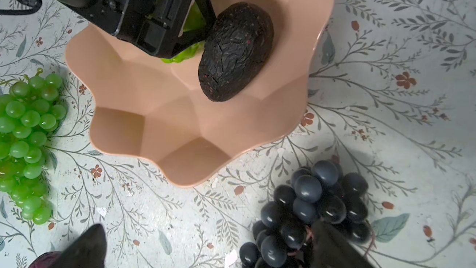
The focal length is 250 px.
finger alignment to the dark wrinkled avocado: 18 mm right and 28 mm up
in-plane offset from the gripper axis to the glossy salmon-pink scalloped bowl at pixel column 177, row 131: 39 mm left and 53 mm down
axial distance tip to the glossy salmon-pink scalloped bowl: 150 mm
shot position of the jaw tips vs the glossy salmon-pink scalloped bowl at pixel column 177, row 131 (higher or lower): lower
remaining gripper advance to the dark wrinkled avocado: 144 mm
